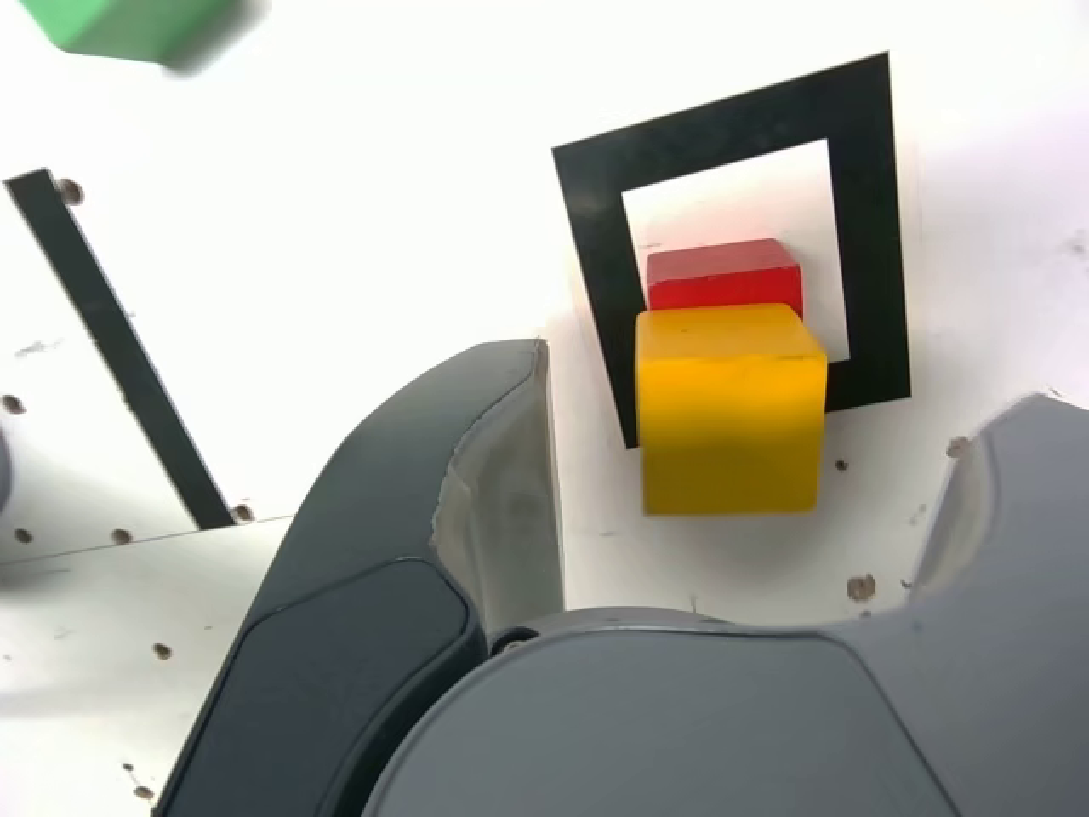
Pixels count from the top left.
<question>With only the camera's flash as light, would the black strip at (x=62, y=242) receive more flash light than the yellow cube at (x=732, y=378)?</question>
<answer>no</answer>
<question>If you cut the photo vertically between the green cube at (x=130, y=29) and the red cube at (x=751, y=271), would the red cube at (x=751, y=271) be on the left-hand piece?</question>
<answer>no</answer>
<question>Is the yellow cube at (x=732, y=378)'s pixel column index in the image lower than the black strip's?</question>
<answer>no</answer>
<question>If the frame were rotated by one half-turn, where would the black strip sit relative to the yellow cube at (x=732, y=378), right or left?</question>
<answer>right</answer>
<question>To crop the red cube at (x=751, y=271) out of the photo while keeping the green cube at (x=130, y=29), which edge should you trim from: top or bottom?</question>
<answer>bottom</answer>
<question>In a horizontally flipped print of this photo, which half, left or right, should you tell a friend to check for the green cube at (x=130, y=29)?</question>
<answer>right</answer>
